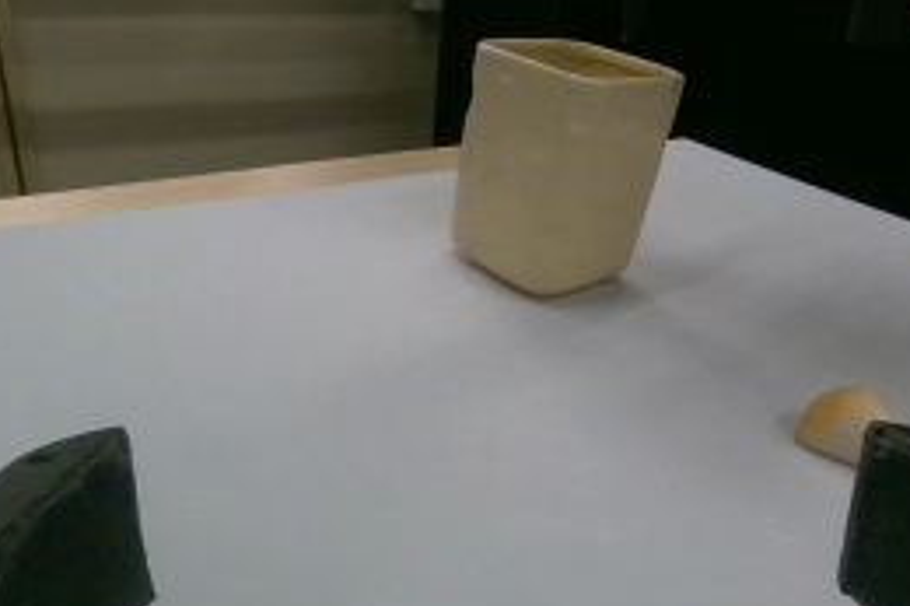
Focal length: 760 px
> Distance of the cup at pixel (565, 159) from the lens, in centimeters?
34.4 centimeters
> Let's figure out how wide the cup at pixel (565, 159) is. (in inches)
3.9 inches
